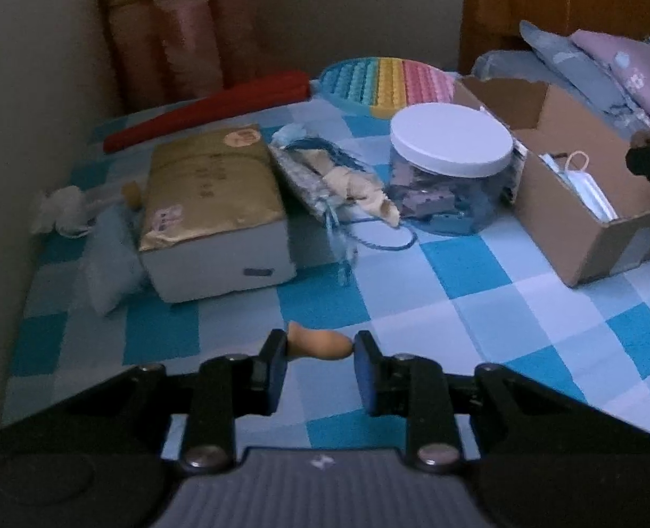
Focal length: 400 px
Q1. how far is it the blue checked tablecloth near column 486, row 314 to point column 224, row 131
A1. My estimate is 240 millimeters.

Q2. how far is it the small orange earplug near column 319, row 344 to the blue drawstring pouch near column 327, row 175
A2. My estimate is 202 millimeters.

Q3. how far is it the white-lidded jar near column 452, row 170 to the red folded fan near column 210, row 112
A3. My estimate is 317 millimeters.

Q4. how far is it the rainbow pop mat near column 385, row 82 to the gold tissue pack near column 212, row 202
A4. My estimate is 350 millimeters.

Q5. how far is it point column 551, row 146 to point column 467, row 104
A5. My estimate is 130 millimeters.

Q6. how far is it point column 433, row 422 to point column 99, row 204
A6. My estimate is 370 millimeters.

